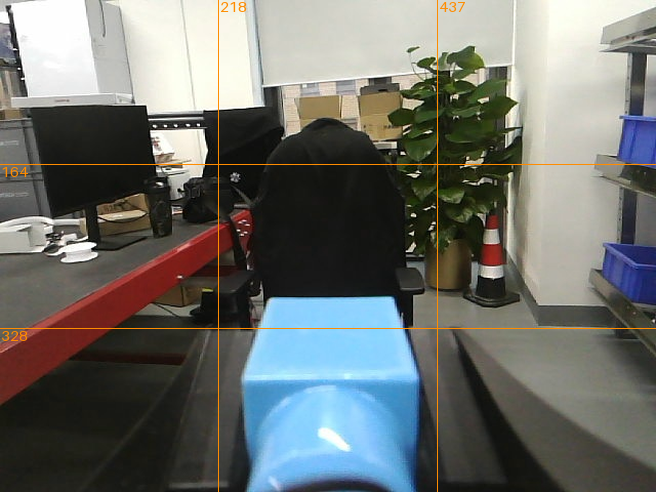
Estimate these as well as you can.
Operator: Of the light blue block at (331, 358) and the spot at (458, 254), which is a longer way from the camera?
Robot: The spot at (458, 254), by depth.
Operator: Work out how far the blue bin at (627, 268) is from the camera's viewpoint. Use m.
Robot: The blue bin at (627, 268) sits about 1.94m away.
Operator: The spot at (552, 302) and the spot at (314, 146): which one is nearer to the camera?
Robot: Should be the spot at (314, 146).
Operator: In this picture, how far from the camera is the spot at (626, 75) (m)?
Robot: Approximately 2.14m.
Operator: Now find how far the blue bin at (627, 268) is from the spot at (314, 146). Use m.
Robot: Approximately 1.27m.
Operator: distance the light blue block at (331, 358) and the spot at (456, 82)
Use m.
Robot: Roughly 2.89m in a straight line.
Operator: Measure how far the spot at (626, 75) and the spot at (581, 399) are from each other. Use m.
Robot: It comes to 1.33m.
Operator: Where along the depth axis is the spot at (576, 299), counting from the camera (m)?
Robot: 2.40m, roughly.
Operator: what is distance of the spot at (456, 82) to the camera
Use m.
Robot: Approximately 2.76m.
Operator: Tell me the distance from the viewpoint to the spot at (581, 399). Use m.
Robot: 1.90m from the camera.
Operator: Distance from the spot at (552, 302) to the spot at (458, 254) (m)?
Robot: Straight line: 0.60m.
